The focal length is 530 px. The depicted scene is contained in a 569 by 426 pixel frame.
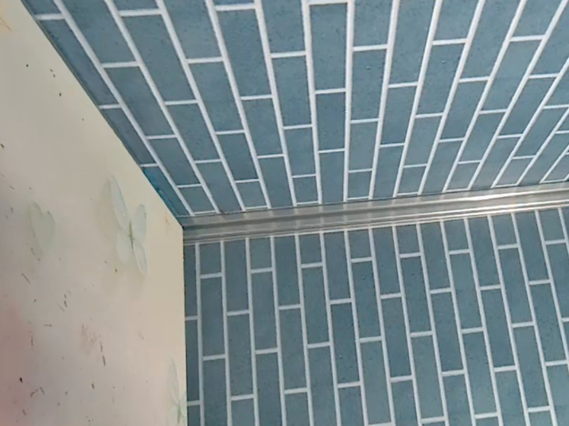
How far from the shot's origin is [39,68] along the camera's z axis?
0.465 metres

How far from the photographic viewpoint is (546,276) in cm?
81.4

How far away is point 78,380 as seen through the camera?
0.448 meters

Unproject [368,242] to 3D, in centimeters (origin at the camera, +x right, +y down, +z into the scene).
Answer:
(14.1, 5.1, 87.0)

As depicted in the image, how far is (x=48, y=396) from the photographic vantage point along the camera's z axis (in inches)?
15.81

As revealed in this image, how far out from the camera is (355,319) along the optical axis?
828 mm

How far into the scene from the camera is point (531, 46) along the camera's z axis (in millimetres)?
552

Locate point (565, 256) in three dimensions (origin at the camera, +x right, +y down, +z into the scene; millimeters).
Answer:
(465, 69, 823)

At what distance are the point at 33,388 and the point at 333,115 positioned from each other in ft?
1.365

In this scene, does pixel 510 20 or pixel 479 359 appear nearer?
pixel 510 20

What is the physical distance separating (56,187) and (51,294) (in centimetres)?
8.3

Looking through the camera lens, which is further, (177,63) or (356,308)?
(356,308)

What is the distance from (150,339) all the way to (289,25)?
0.356m

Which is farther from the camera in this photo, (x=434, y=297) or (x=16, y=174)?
(x=434, y=297)

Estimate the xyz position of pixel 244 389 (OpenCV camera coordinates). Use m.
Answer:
(-0.057, 0.257, 0.810)

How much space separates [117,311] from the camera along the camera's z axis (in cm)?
54.6

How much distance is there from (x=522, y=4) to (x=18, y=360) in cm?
49.8

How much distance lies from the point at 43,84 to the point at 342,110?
311 mm

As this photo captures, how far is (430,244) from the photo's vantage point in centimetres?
85.7

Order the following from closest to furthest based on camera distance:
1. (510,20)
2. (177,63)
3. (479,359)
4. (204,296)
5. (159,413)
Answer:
(510,20) < (177,63) < (159,413) < (479,359) < (204,296)

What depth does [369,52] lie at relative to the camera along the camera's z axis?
21.91 inches

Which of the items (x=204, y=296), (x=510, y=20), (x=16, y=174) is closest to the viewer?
(x=16, y=174)

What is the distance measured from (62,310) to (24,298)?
0.053 m
